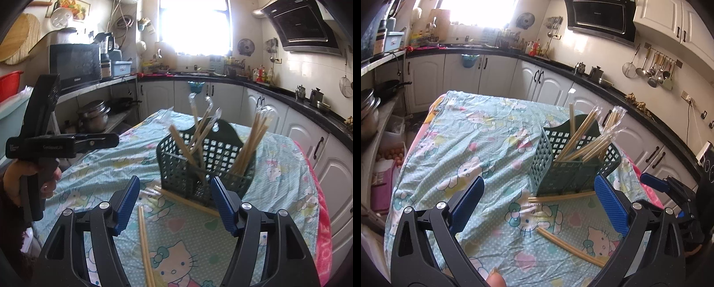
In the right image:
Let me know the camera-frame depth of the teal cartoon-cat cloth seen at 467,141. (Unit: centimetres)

Looks like 31.7 cm.

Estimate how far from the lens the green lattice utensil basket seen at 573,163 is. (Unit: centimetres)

Somewhere near 22.2 cm.

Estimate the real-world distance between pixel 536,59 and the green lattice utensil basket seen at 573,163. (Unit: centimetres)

It comes to 133.3 cm.

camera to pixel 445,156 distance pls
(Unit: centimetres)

About 25.8 cm.

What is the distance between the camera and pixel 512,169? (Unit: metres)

Approximately 0.293 m.

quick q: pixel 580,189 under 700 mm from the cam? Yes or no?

Yes.

